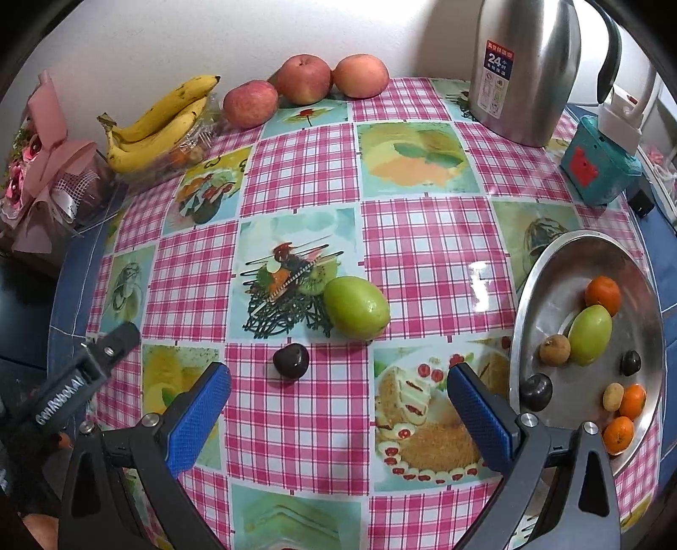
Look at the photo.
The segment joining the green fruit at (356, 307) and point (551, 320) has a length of 16.9 cm.
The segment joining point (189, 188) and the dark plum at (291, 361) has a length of 26.9 cm.
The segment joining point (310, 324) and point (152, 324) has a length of 18.7 cm.
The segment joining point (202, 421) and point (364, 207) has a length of 20.8 cm.
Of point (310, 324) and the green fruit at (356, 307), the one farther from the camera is point (310, 324).
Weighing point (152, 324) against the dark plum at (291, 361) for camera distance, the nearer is the dark plum at (291, 361).
